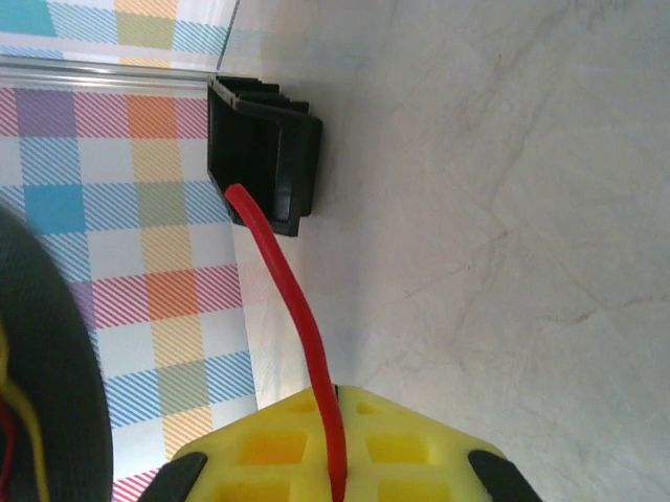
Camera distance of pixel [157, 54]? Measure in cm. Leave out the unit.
75.0
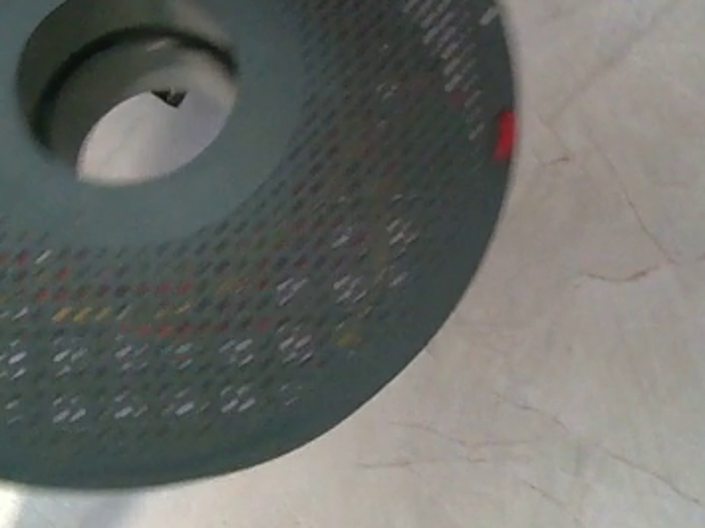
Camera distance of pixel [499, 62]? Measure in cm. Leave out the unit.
19.6
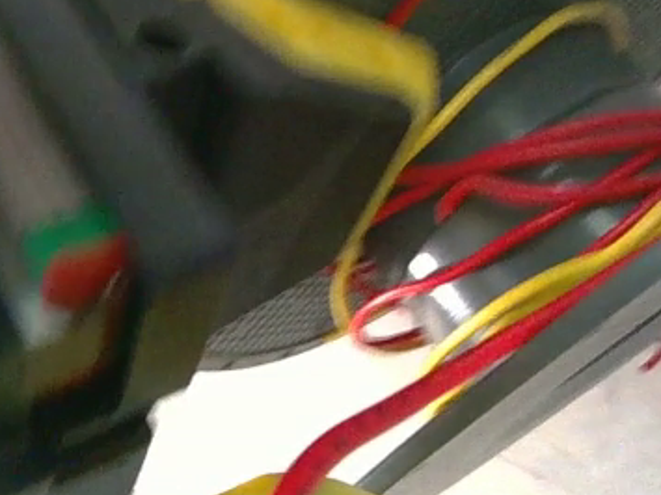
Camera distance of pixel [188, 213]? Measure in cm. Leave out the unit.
6.1
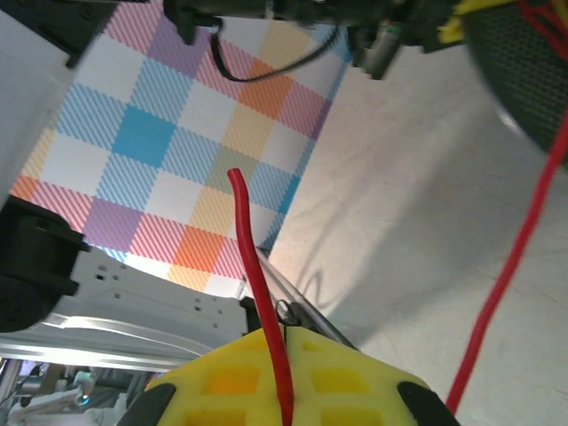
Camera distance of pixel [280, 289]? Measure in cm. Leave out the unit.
63.8
